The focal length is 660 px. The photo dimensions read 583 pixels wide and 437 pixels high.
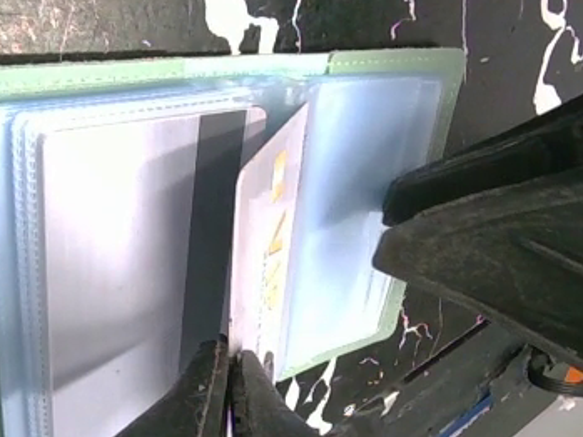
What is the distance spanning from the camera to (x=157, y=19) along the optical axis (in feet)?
0.455

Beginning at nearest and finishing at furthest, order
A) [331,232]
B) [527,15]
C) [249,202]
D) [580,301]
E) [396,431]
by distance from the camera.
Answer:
[249,202] → [580,301] → [331,232] → [527,15] → [396,431]

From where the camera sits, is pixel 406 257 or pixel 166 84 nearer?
pixel 166 84

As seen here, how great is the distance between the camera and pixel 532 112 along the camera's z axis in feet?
0.856

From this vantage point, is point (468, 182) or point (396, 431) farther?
point (396, 431)

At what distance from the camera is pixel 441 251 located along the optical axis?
0.176 m

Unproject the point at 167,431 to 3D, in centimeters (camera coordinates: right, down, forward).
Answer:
(-1.7, 2.9, 8.7)

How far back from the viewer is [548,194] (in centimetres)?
15.6

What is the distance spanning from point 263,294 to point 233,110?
45 mm

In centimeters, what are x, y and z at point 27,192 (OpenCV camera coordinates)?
(-5.0, -0.5, 12.2)

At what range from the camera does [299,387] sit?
0.766 ft

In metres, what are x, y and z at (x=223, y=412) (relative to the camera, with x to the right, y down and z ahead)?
(-0.012, 0.033, 0.108)

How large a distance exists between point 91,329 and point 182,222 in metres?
0.032

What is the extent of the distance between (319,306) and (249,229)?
72 millimetres

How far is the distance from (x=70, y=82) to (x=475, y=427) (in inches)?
12.62

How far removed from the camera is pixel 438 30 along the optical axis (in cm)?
20.2

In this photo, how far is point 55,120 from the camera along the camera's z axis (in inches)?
4.73

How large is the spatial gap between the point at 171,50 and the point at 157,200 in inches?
1.29

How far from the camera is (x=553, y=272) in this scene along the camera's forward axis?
0.168 m

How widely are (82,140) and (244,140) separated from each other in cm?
4.1

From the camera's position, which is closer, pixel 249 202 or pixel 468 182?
pixel 249 202

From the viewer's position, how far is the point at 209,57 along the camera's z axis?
151 mm

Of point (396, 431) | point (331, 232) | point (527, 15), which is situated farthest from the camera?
point (396, 431)
